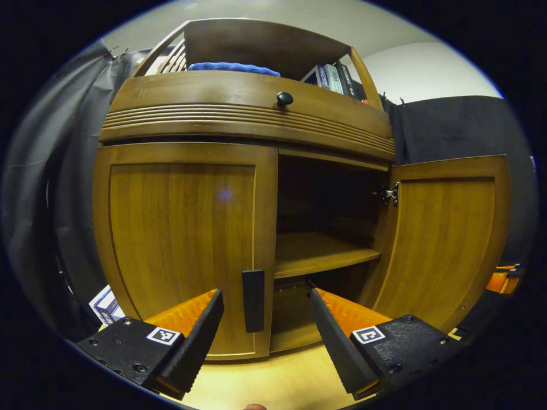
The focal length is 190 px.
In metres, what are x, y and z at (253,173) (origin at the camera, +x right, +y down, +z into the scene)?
(-0.027, -0.049, 0.244)

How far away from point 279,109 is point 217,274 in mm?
298

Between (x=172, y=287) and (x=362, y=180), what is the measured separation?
1.515 feet

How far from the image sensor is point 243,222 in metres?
0.246

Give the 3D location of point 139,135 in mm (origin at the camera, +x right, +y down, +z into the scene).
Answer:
(-176, -106, 176)

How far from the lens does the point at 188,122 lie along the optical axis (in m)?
0.200

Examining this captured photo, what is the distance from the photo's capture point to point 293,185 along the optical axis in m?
0.583

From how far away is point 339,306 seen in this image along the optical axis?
4.30 inches

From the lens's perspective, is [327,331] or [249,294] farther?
[249,294]

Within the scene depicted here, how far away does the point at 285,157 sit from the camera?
275 millimetres

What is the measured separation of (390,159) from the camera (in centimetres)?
31.3

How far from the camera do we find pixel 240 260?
0.815 feet

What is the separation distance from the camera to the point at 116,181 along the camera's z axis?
17.3cm

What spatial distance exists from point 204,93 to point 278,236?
0.424 meters

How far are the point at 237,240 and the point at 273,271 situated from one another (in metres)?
0.083

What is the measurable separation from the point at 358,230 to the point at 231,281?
33.1cm

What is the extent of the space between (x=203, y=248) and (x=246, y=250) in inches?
2.40

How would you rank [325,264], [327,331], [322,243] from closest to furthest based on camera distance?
[327,331] → [325,264] → [322,243]

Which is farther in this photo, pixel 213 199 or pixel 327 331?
pixel 213 199

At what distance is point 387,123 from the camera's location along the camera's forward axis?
0.324m

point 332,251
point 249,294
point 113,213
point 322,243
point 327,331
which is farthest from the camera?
point 322,243

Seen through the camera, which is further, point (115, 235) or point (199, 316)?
point (115, 235)

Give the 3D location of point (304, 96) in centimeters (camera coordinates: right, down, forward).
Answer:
(5.6, -21.4, 26.1)
